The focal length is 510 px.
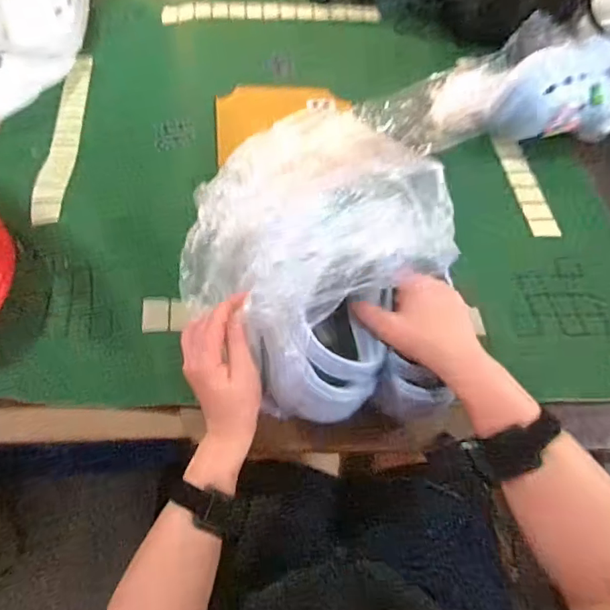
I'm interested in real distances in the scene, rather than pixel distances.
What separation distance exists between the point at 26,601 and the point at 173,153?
0.945 metres

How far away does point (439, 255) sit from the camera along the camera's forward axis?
1.620ft

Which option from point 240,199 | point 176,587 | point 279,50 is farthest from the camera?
point 279,50

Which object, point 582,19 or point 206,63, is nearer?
point 206,63

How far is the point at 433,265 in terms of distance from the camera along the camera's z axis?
0.490m

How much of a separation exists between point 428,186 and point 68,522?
103.1 centimetres

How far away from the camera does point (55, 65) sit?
83.6 centimetres

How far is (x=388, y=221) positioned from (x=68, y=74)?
0.653 m

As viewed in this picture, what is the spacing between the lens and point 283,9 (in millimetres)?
993

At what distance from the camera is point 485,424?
0.438 meters

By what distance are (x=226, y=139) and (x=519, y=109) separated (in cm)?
40.8

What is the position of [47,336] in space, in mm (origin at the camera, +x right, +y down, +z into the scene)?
(-297, 36, 544)

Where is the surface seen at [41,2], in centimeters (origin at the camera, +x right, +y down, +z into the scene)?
(-44.2, -50.3, 81.3)

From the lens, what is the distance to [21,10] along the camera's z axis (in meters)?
0.812

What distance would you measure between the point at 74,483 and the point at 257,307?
864 mm

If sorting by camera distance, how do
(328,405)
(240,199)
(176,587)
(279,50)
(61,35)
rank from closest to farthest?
(176,587) → (328,405) → (240,199) → (61,35) → (279,50)

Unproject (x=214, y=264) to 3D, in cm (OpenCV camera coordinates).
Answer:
(-10.0, -4.3, 54.1)

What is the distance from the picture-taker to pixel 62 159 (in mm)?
689

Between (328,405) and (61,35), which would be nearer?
(328,405)

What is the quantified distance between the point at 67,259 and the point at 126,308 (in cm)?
10.5

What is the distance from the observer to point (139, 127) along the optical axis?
76.3cm

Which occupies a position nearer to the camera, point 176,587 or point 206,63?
point 176,587

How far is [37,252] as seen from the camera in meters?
0.595
